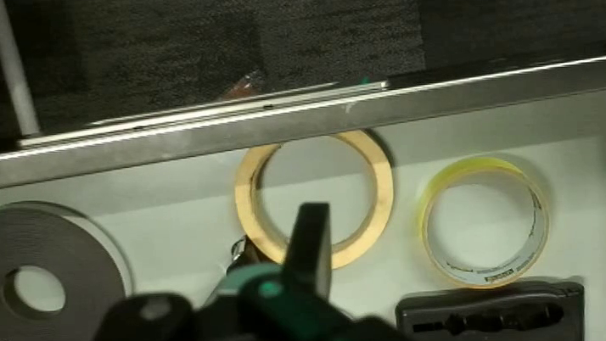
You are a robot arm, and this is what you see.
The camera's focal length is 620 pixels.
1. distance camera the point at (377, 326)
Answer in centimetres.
About 9.4 centimetres.
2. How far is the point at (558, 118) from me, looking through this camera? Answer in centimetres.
Around 39.3 centimetres.
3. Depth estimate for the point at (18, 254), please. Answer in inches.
Roughly 16.6 inches.
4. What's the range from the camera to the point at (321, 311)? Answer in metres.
The camera is 0.105 metres from the point at (321, 311).
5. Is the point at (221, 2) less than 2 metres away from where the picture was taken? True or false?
true
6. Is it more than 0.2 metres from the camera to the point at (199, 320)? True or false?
false
